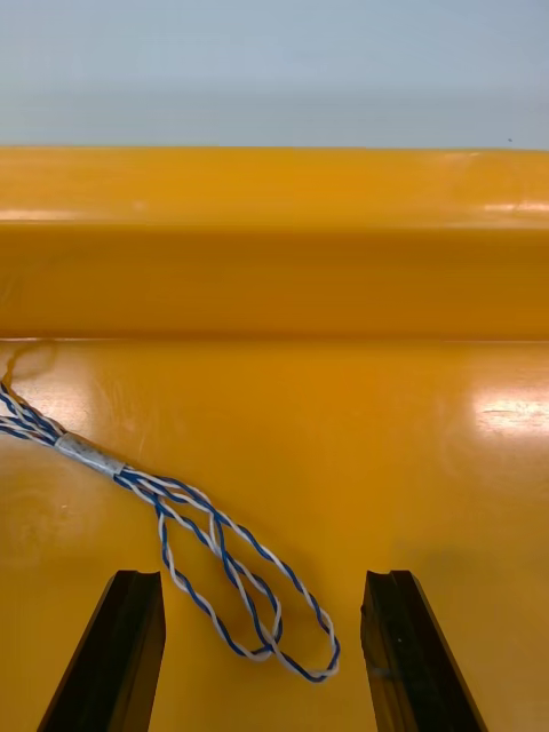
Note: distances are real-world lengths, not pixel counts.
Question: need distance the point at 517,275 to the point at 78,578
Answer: approx. 13.6 centimeters

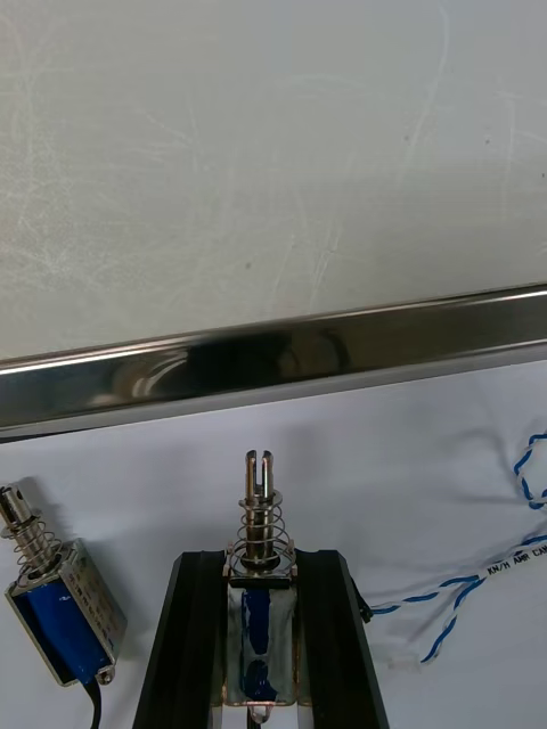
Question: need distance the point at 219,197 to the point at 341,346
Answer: approx. 4.9 centimeters

